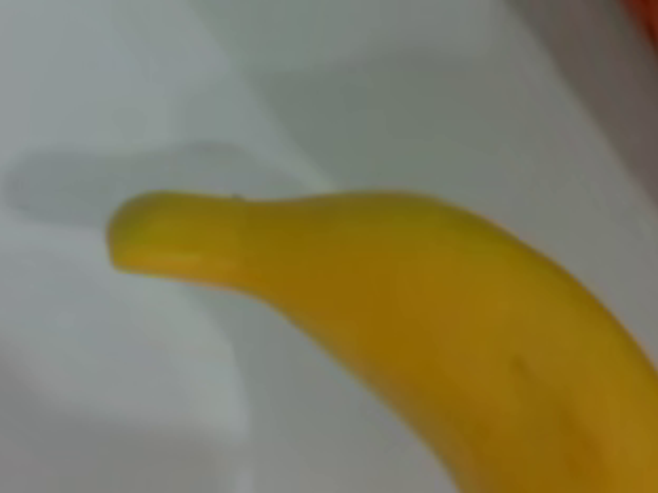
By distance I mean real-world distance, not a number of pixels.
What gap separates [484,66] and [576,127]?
27 millimetres

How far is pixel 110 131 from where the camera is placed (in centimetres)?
27.3

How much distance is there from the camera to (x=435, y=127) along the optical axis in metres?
0.294

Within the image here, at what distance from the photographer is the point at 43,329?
0.873 feet

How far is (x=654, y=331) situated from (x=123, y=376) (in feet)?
0.408

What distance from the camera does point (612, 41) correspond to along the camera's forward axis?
0.308m

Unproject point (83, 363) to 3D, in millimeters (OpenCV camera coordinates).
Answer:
(-51, 24, 268)

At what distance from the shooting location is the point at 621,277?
0.303m

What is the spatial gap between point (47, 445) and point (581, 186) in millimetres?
134

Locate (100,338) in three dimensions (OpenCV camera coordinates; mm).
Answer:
(-47, 19, 270)

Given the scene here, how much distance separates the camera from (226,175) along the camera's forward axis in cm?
27.9

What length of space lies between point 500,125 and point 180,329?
3.48 inches

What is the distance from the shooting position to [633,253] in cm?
30.4

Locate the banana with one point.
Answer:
[536,405]

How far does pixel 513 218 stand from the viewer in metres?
0.297
